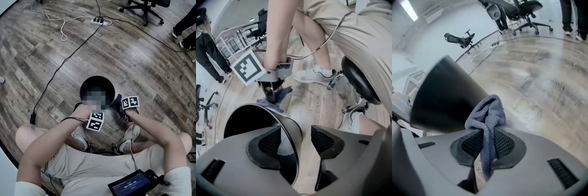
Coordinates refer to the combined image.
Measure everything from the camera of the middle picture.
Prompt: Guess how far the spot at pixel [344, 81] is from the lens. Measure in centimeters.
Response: Depth: 37.6 centimeters.

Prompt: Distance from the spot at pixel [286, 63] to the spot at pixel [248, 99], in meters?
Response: I get 0.485 meters.

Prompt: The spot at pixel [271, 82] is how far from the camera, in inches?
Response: The spot at pixel [271, 82] sits about 6.5 inches away.

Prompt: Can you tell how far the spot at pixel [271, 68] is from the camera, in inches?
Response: 5.6 inches or so.

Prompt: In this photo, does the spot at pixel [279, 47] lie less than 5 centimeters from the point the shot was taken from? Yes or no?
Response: no

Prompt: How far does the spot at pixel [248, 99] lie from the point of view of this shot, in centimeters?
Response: Looks like 44.4 centimeters.

